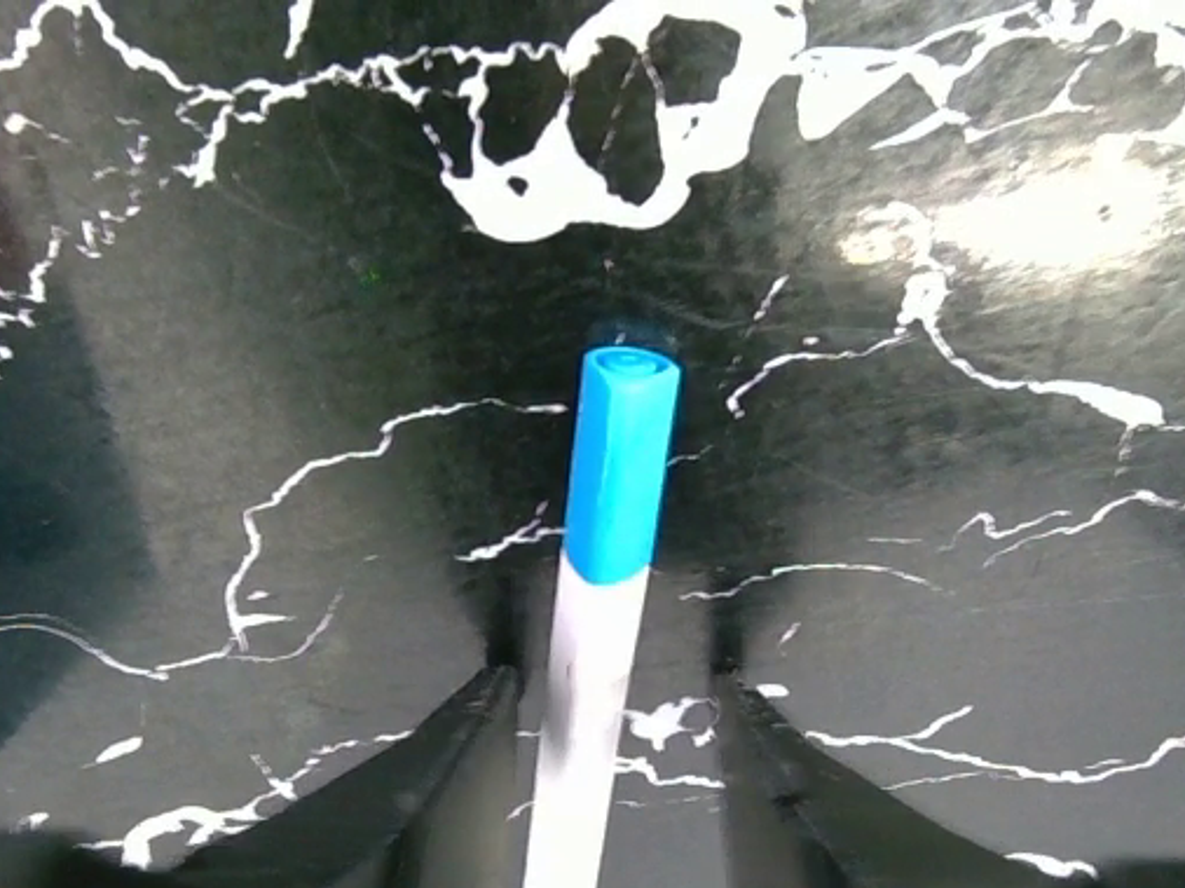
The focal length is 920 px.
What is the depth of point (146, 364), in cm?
12.1
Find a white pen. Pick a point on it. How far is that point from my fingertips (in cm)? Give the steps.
Where the fingertips would meet: pixel (617, 689), depth ~ 14.9 cm
White pen: pixel (628, 399), depth ~ 11.4 cm
Forward = object depth - fingertip depth = 11.4 - 14.9 = -3.5 cm
Right of the fingertips ~ 0.2 cm
Down from the fingertips ~ -4.1 cm
Distance = sqrt(forward**2 + right**2 + down**2) = sqrt((-3.5)**2 + 0.2**2 + (-4.1)**2) = 5.4 cm
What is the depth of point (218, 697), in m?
0.153
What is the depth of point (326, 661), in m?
0.149
